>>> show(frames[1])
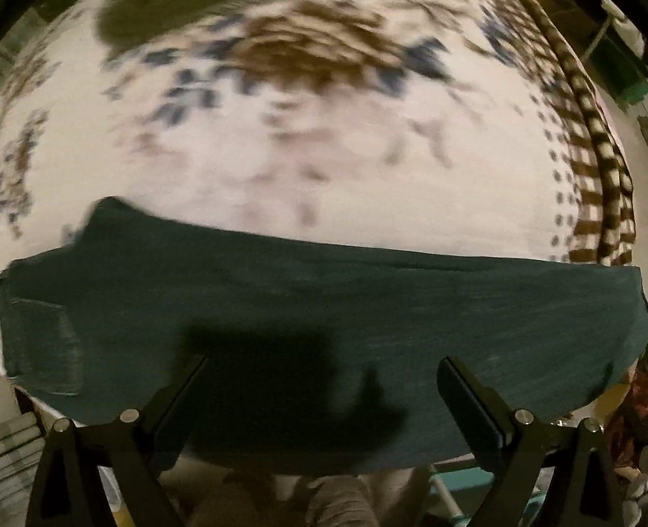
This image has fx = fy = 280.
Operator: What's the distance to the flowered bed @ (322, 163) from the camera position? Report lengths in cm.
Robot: roughly 21.6 centimeters
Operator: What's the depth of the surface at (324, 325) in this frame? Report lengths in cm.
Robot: roughly 19.0 centimeters
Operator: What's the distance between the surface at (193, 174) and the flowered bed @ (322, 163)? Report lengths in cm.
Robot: roughly 11.2 centimeters
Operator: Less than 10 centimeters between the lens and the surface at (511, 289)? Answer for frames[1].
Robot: no
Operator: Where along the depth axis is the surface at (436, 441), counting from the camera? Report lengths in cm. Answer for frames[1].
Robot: roughly 18.0 centimeters
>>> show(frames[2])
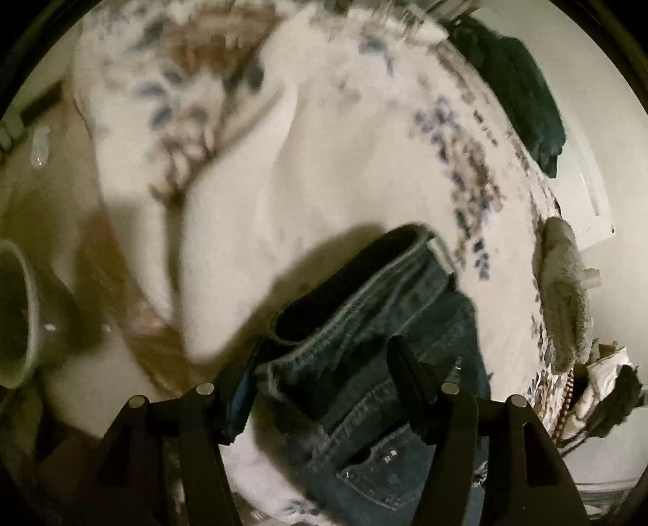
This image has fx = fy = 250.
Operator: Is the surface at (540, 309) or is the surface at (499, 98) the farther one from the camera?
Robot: the surface at (499, 98)
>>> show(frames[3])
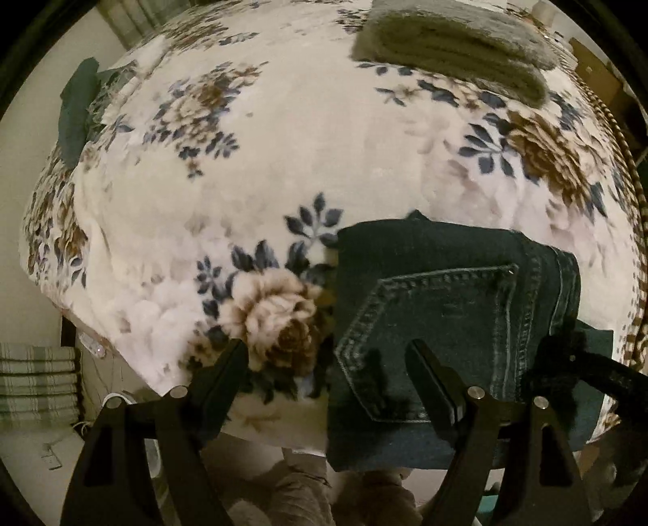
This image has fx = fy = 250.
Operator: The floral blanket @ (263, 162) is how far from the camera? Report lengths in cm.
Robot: roughly 25.4 centimeters
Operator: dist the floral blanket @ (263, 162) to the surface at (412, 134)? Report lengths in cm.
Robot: roughly 17.2 centimeters
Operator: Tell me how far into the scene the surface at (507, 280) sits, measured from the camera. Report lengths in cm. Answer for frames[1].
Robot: roughly 20.4 centimeters
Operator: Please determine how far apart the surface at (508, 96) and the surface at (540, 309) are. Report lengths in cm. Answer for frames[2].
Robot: roughly 104.7 centimeters
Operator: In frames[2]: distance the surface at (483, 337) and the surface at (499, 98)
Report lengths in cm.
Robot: roughly 114.9 centimeters
